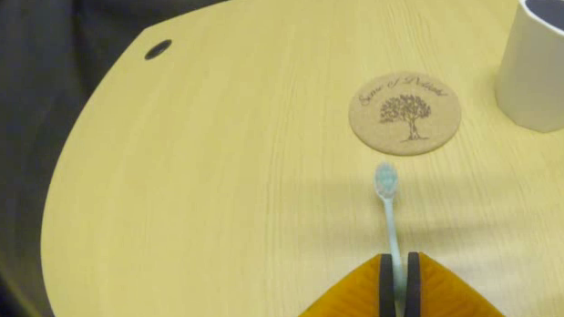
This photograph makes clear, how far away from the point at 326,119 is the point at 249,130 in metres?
0.07

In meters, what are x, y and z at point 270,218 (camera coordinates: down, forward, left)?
(0.050, 0.217, 0.011)

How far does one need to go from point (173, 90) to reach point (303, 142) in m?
0.22

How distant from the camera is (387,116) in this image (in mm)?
224

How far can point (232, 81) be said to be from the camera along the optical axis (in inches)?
12.78

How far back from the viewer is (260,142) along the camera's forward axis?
0.26 metres

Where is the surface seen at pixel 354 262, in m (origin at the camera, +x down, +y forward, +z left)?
(0.078, 0.177, -0.042)

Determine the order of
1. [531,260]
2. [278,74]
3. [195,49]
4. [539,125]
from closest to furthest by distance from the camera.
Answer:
[531,260] → [539,125] → [278,74] → [195,49]

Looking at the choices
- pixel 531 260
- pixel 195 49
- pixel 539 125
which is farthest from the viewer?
pixel 195 49

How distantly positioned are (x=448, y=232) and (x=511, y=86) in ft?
0.47

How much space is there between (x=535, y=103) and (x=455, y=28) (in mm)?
170

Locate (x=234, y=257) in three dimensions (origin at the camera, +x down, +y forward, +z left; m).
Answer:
(0.083, 0.211, 0.042)

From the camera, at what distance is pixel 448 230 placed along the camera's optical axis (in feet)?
0.53

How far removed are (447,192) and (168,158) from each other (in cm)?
26.5

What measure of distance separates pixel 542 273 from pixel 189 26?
610 millimetres

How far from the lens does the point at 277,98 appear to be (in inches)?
11.13

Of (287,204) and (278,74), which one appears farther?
(278,74)

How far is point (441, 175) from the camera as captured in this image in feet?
0.60

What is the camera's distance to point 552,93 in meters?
0.14

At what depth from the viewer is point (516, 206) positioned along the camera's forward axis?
14.9cm

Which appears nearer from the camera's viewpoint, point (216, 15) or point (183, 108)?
point (183, 108)

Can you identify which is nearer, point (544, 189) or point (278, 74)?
point (544, 189)

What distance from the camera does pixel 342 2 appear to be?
361 millimetres
